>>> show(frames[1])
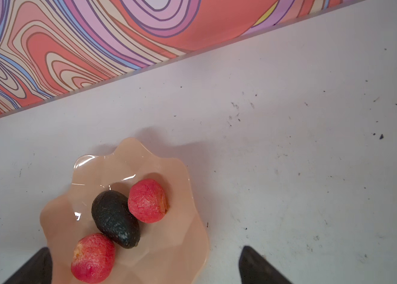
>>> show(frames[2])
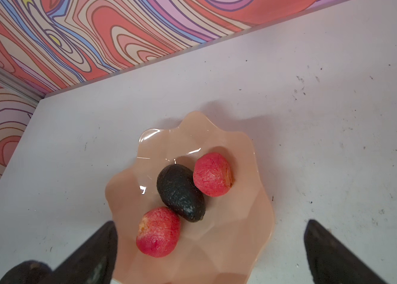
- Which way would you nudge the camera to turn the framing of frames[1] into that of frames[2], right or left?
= left
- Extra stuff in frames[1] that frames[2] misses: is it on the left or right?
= right
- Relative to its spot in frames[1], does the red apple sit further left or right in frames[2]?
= right
